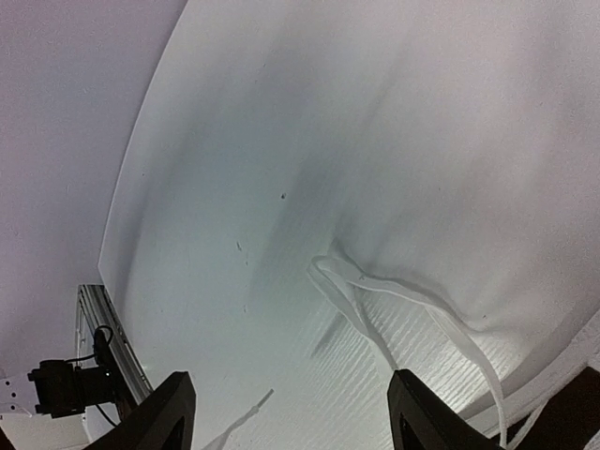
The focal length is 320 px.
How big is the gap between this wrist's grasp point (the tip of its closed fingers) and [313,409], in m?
0.147

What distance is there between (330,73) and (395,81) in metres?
0.054

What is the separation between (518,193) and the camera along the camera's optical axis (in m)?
0.139

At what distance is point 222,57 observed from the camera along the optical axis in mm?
309

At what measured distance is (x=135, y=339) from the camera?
1.362ft

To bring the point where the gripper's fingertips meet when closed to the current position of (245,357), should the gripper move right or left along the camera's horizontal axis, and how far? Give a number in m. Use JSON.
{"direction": "left", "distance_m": 0.041}

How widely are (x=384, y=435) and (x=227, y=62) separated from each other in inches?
14.08

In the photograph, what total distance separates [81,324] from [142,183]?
38.8 cm

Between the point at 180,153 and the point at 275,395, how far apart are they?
0.888 ft

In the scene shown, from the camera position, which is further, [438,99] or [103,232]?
[103,232]

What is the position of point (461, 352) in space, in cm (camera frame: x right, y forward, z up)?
(9.3, 15.3, -7.0)

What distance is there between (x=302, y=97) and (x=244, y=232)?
119 millimetres

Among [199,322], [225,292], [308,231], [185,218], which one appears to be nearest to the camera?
[308,231]

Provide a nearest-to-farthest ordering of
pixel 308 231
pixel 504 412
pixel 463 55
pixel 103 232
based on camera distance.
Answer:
pixel 504 412 → pixel 463 55 → pixel 308 231 → pixel 103 232

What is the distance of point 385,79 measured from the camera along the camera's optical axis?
191mm

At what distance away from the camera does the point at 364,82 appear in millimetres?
201

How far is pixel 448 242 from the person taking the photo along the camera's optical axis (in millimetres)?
164

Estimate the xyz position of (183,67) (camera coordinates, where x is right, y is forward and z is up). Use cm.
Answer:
(-14.1, 36.5, 20.3)

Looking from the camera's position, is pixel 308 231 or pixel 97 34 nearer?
pixel 308 231

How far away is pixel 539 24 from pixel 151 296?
461 millimetres

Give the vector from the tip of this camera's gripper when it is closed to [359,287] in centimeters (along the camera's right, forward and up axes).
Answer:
(4.2, 10.4, 1.3)

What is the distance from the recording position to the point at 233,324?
0.272 m

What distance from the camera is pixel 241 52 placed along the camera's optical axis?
0.289 m

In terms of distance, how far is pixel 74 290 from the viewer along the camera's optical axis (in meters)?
0.522

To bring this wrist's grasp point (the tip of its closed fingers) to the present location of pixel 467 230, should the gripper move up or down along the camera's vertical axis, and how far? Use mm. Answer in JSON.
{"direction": "up", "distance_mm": 50}

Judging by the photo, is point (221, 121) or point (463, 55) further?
point (221, 121)

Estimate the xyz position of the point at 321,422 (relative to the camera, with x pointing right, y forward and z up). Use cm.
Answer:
(2.1, 20.8, -14.5)
